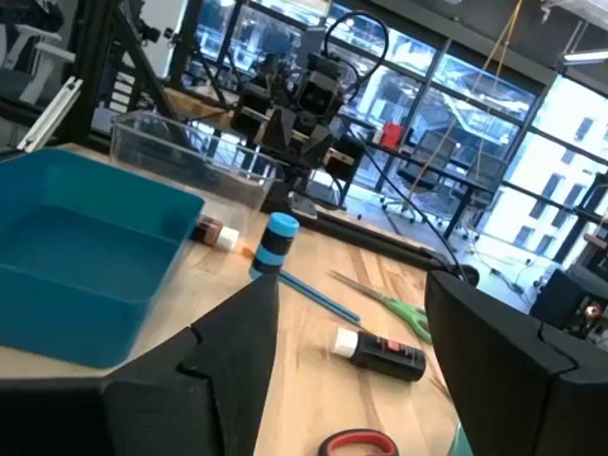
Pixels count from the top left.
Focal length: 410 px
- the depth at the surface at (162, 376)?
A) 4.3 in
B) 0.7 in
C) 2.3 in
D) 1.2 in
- C
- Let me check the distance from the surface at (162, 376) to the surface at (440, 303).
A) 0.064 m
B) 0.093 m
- A
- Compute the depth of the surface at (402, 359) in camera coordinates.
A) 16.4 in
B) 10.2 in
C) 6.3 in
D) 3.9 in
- A
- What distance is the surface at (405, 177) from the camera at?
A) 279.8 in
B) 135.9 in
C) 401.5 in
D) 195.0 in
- D
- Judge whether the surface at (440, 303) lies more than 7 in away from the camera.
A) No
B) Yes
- A
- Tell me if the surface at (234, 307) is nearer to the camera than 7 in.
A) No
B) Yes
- B
